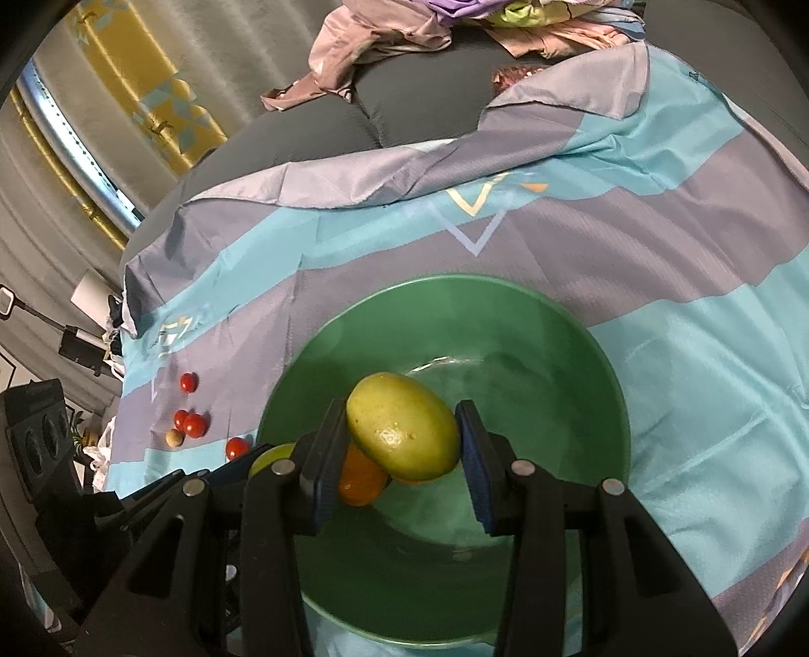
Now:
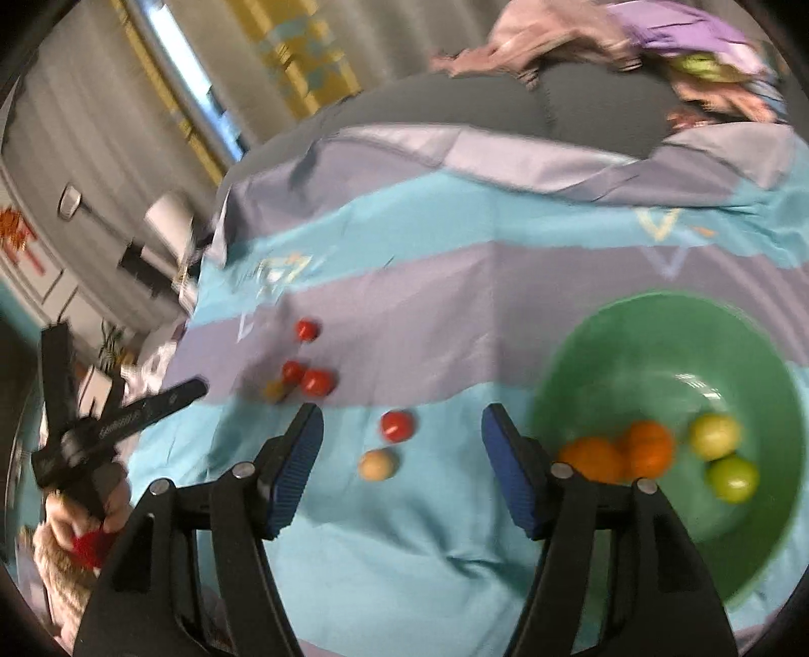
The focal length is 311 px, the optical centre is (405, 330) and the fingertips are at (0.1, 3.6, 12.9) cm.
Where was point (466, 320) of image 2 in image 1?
[278, 348]
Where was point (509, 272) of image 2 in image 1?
[312, 295]
